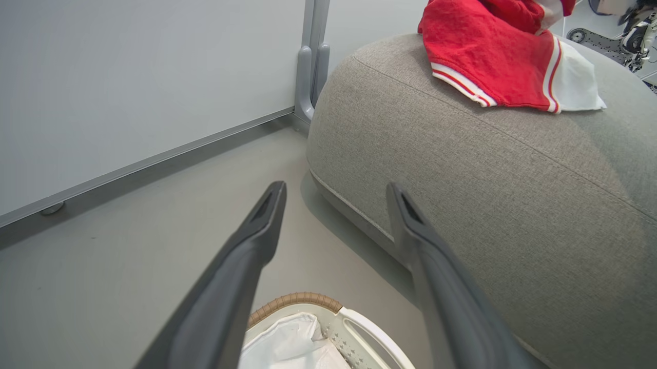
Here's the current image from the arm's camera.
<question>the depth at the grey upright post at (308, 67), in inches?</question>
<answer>25.0 in.</answer>
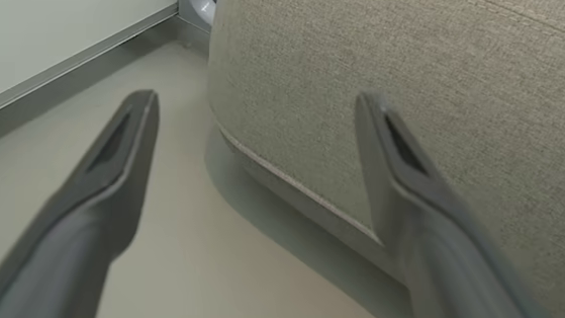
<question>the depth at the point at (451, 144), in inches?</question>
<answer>12.9 in.</answer>
